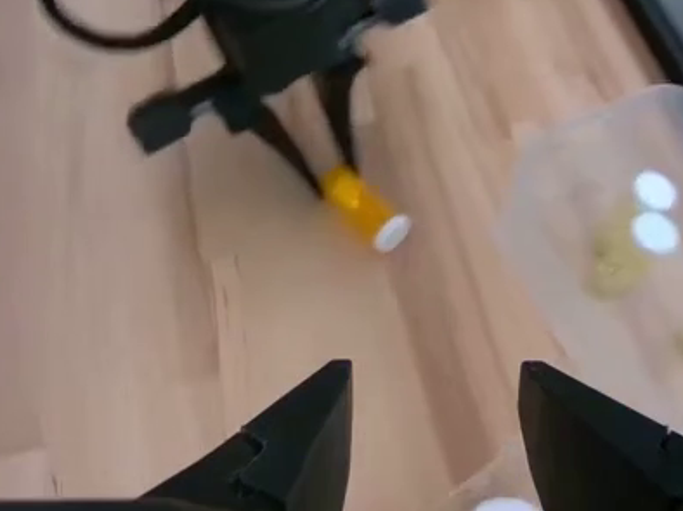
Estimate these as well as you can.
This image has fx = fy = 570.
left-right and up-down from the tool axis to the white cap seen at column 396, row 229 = 0.9 cm left, 3.7 cm down
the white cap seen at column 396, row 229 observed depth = 35.9 cm
